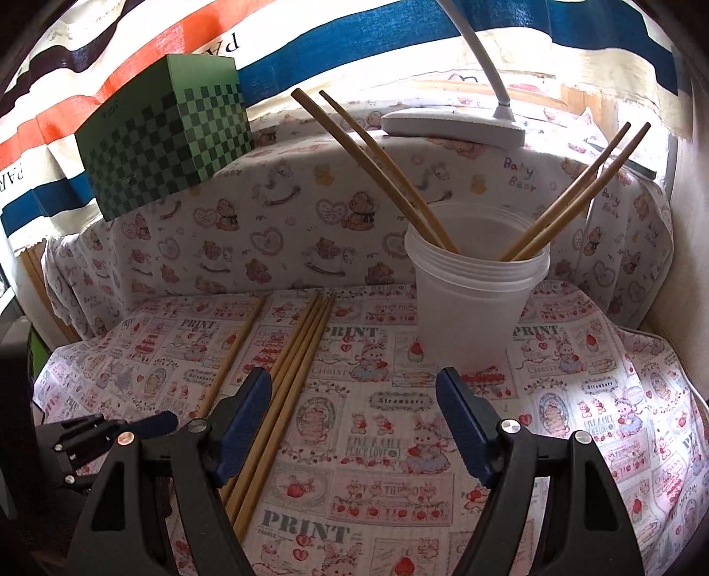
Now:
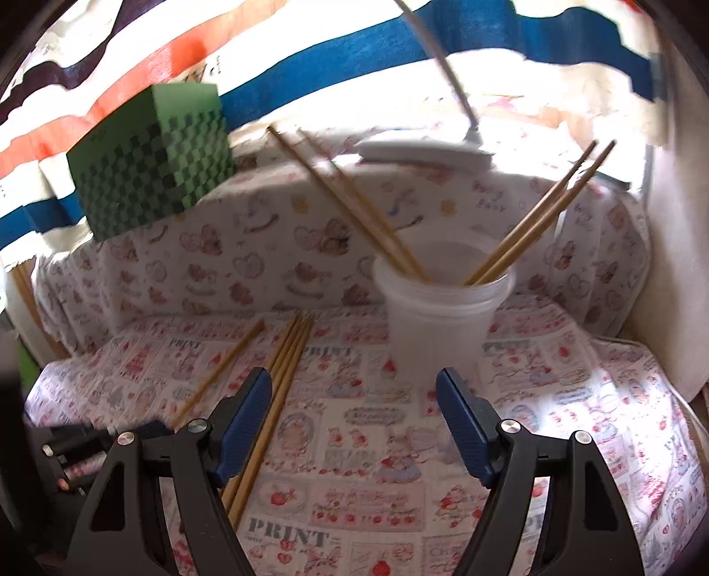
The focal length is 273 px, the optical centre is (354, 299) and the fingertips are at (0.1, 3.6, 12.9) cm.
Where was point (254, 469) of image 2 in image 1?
[270, 457]
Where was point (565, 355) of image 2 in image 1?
[592, 343]
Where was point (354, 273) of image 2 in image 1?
[379, 250]
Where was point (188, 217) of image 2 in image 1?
[204, 191]
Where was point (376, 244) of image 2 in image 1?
[410, 214]
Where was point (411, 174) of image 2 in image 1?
[442, 148]
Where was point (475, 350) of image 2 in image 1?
[506, 333]
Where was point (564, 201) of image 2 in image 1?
[598, 184]
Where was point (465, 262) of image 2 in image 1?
[497, 240]
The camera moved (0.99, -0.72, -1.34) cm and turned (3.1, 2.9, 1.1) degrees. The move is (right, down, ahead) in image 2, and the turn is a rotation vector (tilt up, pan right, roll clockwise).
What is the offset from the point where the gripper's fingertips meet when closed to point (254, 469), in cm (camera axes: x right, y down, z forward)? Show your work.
Match in image 1: (270, 457)
Lens distortion: too large to triangulate
Depth: about 15.8 cm
Right of the camera: about -7.2 cm
Down from the camera: about 12.2 cm
From the fingertips = (right, down, depth) - fingertips = (-7.2, 12.2, 15.8) - (0.1, 3.6, 12.9) = (-7.3, 8.6, 2.9) cm
Would closing now pinch that exact spot? no
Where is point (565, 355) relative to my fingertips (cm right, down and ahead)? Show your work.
Match in image 1: (592, 343)
Lens distortion: too large to triangulate
Depth: about 20.2 cm
Right of the camera: about 20.5 cm
Down from the camera: about 5.5 cm
From the fingertips = (right, down, depth) - fingertips = (20.5, 5.5, 20.2) - (0.1, 3.6, 12.9) = (20.4, 1.9, 7.3) cm
Would closing now pinch that exact spot? no
